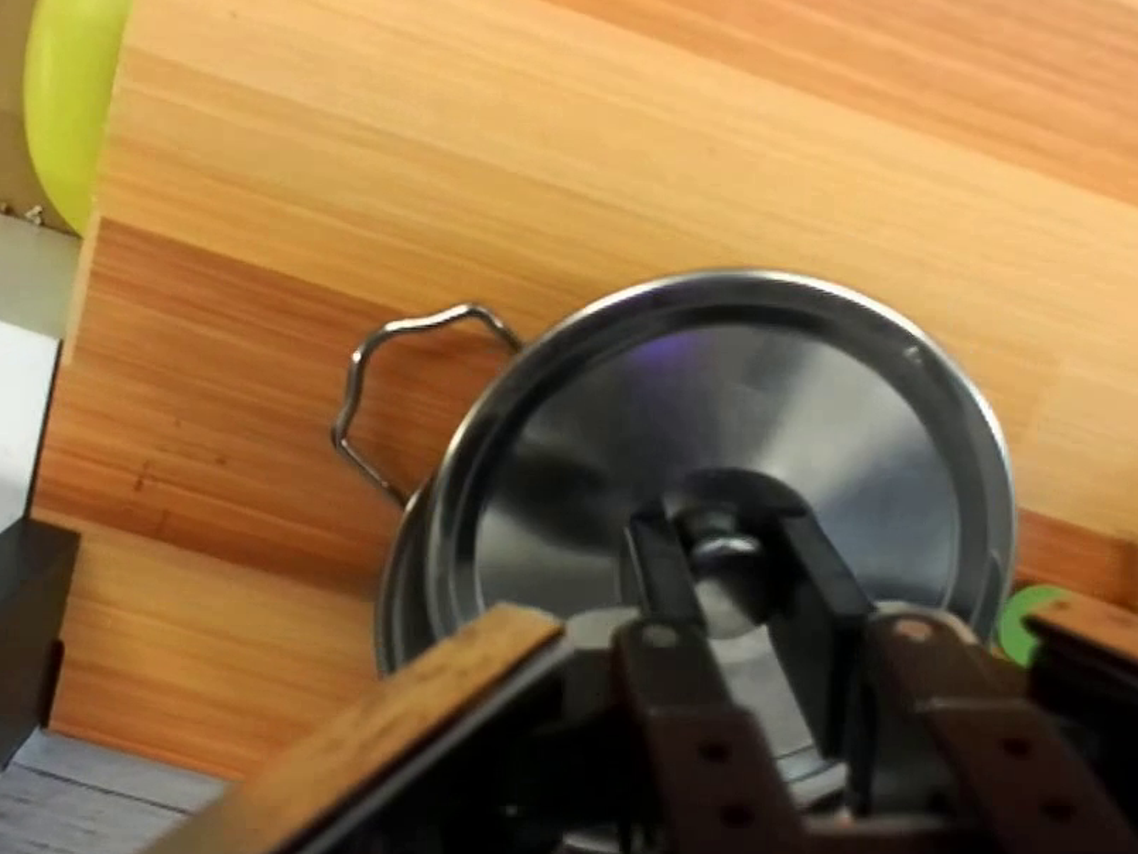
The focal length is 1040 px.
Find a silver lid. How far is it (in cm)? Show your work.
Location: (711, 414)
Edge pixels: (446, 454), (1006, 451)
Span in pixels = √((1006 - 446)² + (454 - 451)²) = 560 px
True span ≈ 9.2 cm
Depth = focal length · true span / span in pixels = 1040 · 9.2 / 560 = 17.1 cm
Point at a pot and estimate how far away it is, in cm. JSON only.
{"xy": [405, 597], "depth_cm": 18.3}
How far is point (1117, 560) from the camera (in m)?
0.210
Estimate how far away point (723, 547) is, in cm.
16.1
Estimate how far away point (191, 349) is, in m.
0.197
